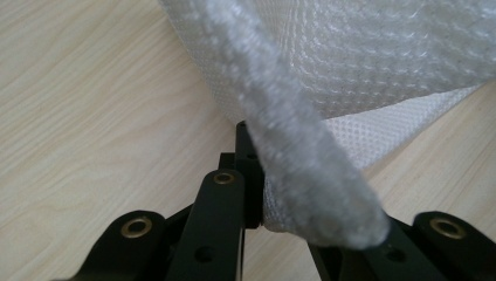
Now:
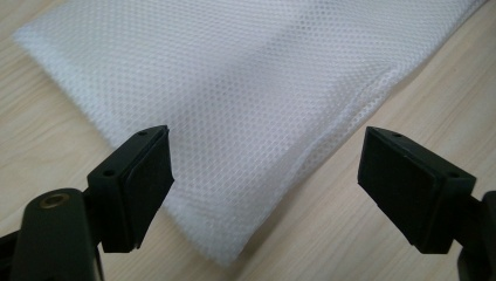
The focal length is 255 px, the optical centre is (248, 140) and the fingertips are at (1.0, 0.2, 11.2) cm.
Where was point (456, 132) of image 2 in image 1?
[487, 177]
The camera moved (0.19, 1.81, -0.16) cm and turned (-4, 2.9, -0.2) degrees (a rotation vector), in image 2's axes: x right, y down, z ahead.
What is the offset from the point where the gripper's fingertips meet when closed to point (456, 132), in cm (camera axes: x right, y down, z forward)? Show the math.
Match in image 1: (487, 177)
Lens distortion: small
With the camera's turn undone = (487, 177) rotated by (4, -2.9, 0.2) degrees = (462, 159)
Parallax in y = 159 − 132 = 27 px
Pixels from centre = 159 − 140 = 19 px
Depth = (focal length × move down − pixels from centre × move ahead) ÷ parallax = (255 × 1.81 − 19 × (-0.16)) ÷ 27 = (461.55 − (-3.04)) ÷ 27 = 464.59 ÷ 27 = 17.2 cm
Right of the camera ≈ 14.3 cm
Down from the camera ≈ -0.5 cm
Offset = (right, down, depth) − fingertips = (14.3, -0.5, 17.2) − (1.0, 0.2, 11.2) = (13.3, -0.7, 6.0) cm
Would closing now pinch that exact spot? no
